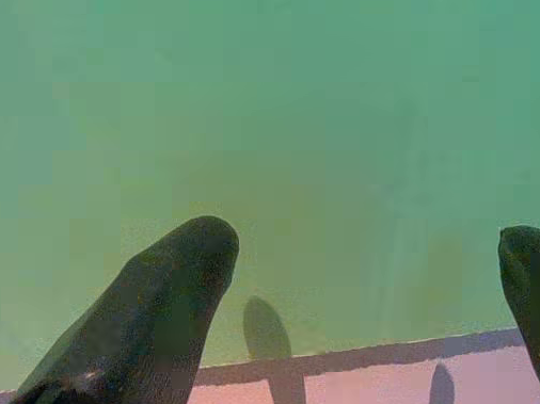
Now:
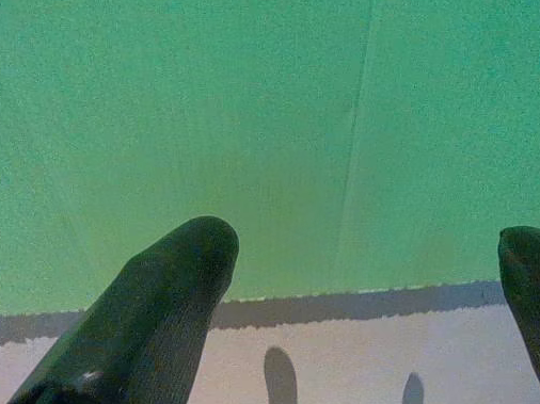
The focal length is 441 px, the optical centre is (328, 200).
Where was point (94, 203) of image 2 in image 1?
hidden
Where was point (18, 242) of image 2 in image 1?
hidden
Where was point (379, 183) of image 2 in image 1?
[432, 243]
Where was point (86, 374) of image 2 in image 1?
on the gripper
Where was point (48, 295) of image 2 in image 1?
hidden
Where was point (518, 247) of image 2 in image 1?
on the gripper
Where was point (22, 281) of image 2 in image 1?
hidden
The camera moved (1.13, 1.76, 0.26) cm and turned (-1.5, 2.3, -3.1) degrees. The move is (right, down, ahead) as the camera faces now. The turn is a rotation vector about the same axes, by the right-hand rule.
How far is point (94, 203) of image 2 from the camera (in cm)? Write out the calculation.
Match in image 1: hidden, so can't triangulate
Depth ≈ 13.3 cm
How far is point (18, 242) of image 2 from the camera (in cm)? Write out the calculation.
Match in image 1: hidden, so can't triangulate
Depth ≈ 13.8 cm
